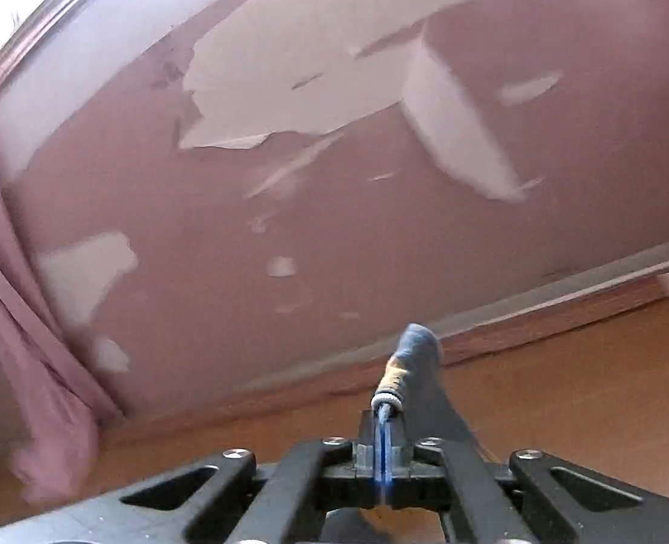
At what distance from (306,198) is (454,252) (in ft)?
0.544

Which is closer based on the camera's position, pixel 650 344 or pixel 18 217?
pixel 650 344

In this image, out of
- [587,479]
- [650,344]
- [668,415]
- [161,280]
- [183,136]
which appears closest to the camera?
[587,479]

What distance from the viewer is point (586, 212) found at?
0.414 metres

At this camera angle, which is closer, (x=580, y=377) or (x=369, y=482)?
(x=369, y=482)

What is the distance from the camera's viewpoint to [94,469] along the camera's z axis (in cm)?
53.1

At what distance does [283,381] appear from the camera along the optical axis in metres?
0.525

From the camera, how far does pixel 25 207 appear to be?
0.561m

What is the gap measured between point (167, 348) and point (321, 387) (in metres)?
0.248

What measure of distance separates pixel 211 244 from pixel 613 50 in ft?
1.603

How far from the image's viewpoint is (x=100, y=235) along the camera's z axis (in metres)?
0.552

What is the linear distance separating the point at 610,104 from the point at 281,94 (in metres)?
0.333

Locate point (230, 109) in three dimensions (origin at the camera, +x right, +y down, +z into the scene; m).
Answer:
(-0.114, -0.175, 0.457)

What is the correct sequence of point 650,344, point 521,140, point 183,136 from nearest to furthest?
1. point 650,344
2. point 521,140
3. point 183,136

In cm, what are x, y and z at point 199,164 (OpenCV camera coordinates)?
(-15.4, -12.3, 48.8)

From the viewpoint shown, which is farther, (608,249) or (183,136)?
(183,136)

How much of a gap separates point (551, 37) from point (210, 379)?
0.581 m

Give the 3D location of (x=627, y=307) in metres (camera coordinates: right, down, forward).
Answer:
(0.271, 0.028, 0.357)

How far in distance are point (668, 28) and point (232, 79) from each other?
460 millimetres

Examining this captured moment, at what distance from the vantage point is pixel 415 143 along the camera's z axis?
1.413 ft

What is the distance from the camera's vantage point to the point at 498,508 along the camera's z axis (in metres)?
0.062

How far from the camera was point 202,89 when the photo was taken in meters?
0.454

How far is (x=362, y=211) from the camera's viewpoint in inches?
18.49
